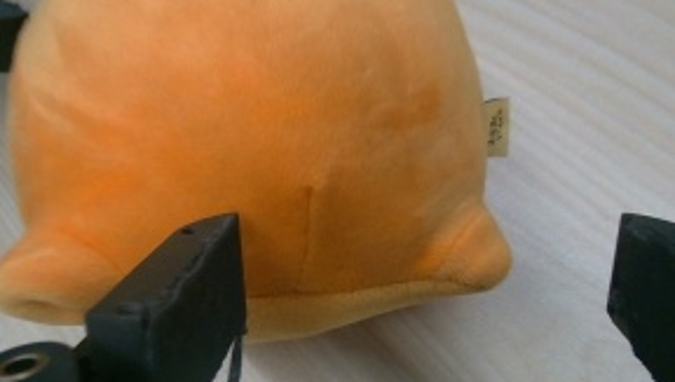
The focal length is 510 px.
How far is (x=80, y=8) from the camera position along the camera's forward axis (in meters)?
0.11

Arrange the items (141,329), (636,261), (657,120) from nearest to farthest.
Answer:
(141,329)
(636,261)
(657,120)

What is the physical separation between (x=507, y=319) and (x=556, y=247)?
0.03 m

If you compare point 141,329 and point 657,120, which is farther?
point 657,120

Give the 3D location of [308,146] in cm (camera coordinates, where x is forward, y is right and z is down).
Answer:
(10.5, -0.6, -0.9)

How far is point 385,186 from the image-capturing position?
0.11 meters

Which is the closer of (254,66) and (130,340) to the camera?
(130,340)

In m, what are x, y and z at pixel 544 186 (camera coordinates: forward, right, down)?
(0.186, 0.078, -0.002)

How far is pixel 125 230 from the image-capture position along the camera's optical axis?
0.10 m

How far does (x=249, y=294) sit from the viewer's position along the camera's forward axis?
112 mm

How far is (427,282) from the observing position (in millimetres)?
120

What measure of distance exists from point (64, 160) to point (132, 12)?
34 millimetres

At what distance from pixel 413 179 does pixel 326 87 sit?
0.095 ft

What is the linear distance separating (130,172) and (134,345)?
5.5cm

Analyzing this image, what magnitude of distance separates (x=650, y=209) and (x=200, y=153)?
0.16 metres

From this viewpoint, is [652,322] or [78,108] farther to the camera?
[78,108]

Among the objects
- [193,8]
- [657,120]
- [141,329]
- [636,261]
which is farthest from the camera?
[657,120]

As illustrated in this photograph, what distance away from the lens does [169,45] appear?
0.354 ft

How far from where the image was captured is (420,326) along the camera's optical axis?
167mm

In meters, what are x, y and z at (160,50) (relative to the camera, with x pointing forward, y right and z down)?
(0.108, -0.036, -0.029)

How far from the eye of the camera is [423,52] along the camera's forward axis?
113mm

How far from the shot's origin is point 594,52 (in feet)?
0.70

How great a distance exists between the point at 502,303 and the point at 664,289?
9.1 centimetres
